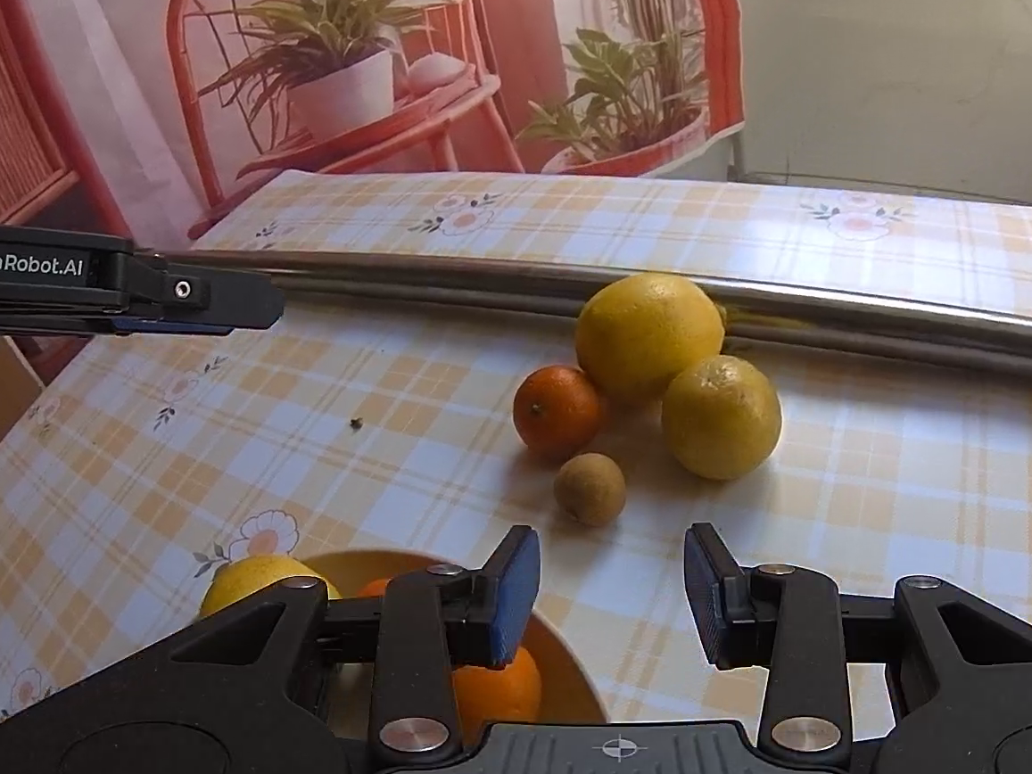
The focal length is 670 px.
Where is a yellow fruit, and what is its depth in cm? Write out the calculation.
Position in the image: (644, 329)
Edges: (587, 375), (700, 290)
Apparent span = √((700 − 587)² + (375 − 290)²) = 141 px
True span ≈ 5.9 cm
Distance from the camera = focal length × true span ÷ apparent span = 670 × 5.9 ÷ 141 = 28.0 cm
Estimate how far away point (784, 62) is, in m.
1.200
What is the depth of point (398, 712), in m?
0.061
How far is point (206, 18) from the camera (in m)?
0.563
